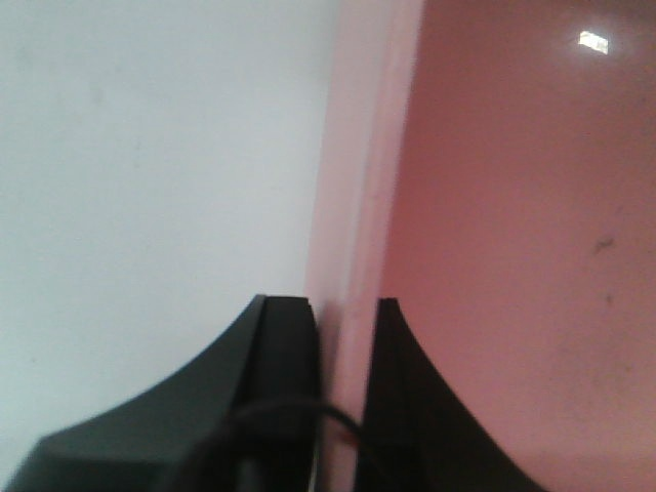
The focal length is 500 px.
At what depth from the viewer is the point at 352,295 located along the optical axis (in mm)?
96

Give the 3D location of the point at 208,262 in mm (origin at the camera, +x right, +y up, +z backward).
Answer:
(-37, -14, -174)

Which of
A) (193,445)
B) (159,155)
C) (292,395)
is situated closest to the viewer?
(193,445)

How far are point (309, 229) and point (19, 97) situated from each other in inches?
4.01

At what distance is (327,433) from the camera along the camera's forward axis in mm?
77

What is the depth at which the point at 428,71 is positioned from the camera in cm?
16.7

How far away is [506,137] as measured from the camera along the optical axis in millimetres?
166

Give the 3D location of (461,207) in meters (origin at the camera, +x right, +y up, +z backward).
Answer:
(0.049, 0.005, -0.169)

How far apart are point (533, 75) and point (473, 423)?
130 millimetres

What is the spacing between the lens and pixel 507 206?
0.168 m

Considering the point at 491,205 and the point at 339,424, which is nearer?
the point at 339,424

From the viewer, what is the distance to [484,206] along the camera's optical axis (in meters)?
0.168

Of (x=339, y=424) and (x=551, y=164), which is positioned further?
(x=551, y=164)

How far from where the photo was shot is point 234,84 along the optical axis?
16.7 cm

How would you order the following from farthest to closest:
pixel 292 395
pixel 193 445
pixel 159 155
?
pixel 159 155 → pixel 292 395 → pixel 193 445

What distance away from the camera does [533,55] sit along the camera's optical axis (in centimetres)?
17.0

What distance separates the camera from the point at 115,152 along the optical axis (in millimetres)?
165

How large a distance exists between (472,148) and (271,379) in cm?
11.2

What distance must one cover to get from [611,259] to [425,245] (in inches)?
2.64

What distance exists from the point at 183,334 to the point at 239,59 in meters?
0.093

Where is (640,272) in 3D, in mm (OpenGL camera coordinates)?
(119, -18, -187)

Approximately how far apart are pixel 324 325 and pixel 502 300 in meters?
0.090
